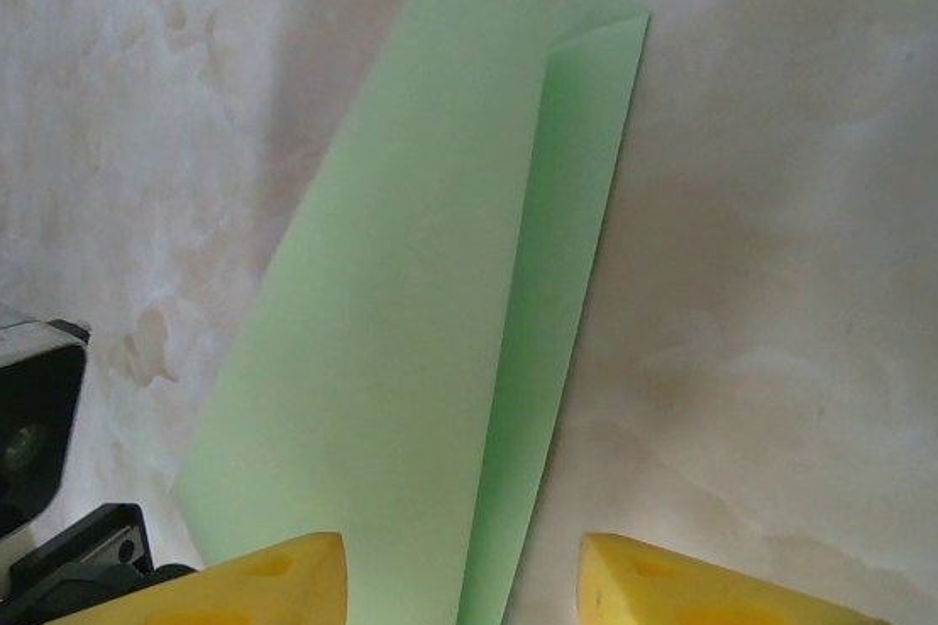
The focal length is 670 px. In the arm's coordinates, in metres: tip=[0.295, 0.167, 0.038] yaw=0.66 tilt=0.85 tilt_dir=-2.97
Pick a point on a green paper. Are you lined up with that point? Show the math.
Green paper: at (600, 24)
Spot straight below the gripper: (577, 513)
Error right in the image ~ 0.004 m
Error up in the image ~ 0.078 m
Image right, in the arm's axes = (cos(yaw), sin(yaw)) = (cos(0.66), sin(0.66)) = (0.790, 0.613)
Image up, in the arm's axes = (-sin(yaw), cos(yaw)) = (-0.613, 0.790)
Move = error right * image right + error up * image up = 0.004 * (0.790, 0.613) + 0.078 * (-0.613, 0.790) = (-0.045, 0.064) m
Target = tip + move = (0.295, 0.167) + (-0.045, 0.064) = (0.250, 0.231) m
Length of the move = sqrt((-0.045)**2 + 0.064**2) = 0.078 m
Lined up (within 0.02 m)? 0.078 >= 0.02, so no
